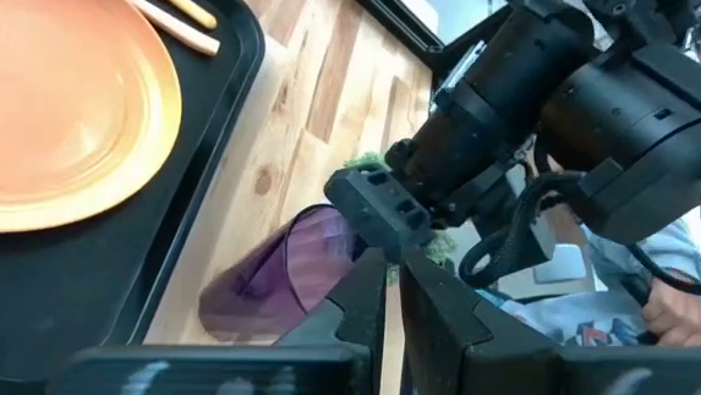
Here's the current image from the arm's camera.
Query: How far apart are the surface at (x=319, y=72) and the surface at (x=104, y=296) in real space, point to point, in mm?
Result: approximately 390 millimetres
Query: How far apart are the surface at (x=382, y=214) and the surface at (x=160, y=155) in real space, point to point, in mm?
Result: approximately 243 millimetres
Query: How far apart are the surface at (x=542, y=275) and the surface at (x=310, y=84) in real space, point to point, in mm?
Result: approximately 786 millimetres
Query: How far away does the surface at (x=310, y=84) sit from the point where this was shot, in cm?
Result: approximately 54.9 centimetres
